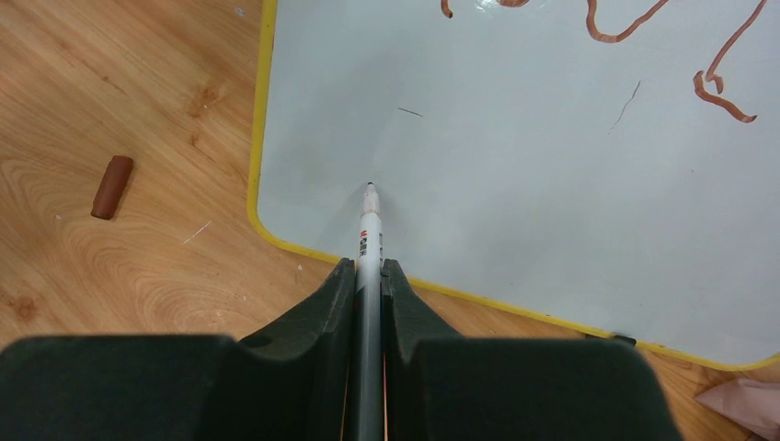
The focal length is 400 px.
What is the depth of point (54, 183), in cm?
25.2
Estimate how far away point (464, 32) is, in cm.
15.9
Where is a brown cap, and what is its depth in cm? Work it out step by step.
Position in the image: (113, 186)
Opposite edges: (100, 217), (125, 156)
Size in pixels = √((125 - 100)² + (217 - 156)²) = 66 px
Physical size ≈ 4.2 cm
Depth = focal length · physical size / size in pixels = 400 · 4.2 / 66 = 25.5 cm
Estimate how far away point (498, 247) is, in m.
0.225
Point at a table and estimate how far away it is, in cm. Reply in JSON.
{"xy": [120, 83], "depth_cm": 27.4}
